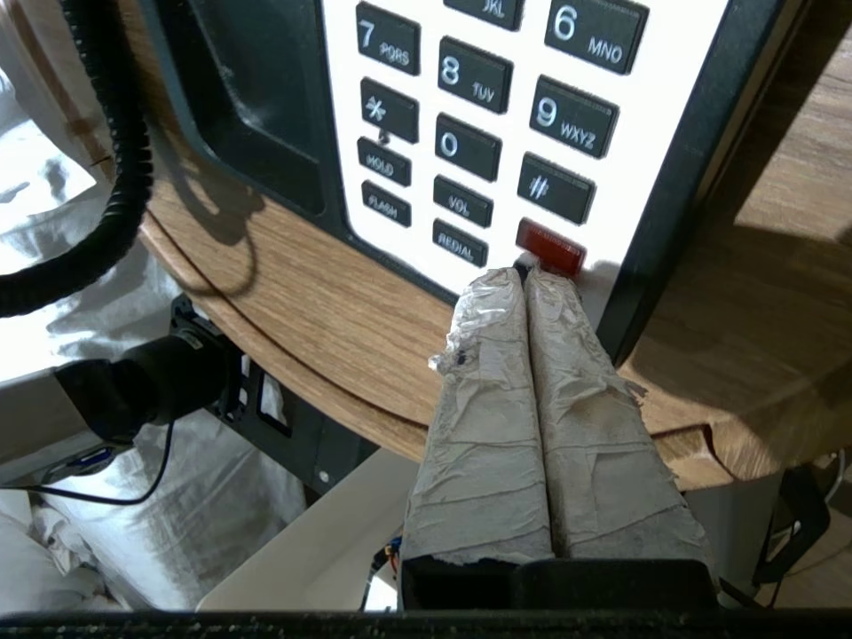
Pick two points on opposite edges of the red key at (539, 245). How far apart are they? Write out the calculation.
Physical size ≈ 1.5 cm
Opposite edges: (516, 234), (581, 267)
Apparent size = √((581 - 516)² + (267 - 234)²) = 73 px
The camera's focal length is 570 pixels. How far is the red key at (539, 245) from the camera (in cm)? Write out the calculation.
Distance from the camera = focal length × physical size / apparent size = 570 × 1.5 / 73 = 11.7 cm
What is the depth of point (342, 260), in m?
0.22
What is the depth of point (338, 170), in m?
0.14
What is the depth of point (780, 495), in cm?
59.9
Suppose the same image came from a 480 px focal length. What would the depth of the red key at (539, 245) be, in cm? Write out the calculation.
Distance from the camera = focal length × physical size / apparent size = 480 × 1.5 / 73 = 9.9 cm
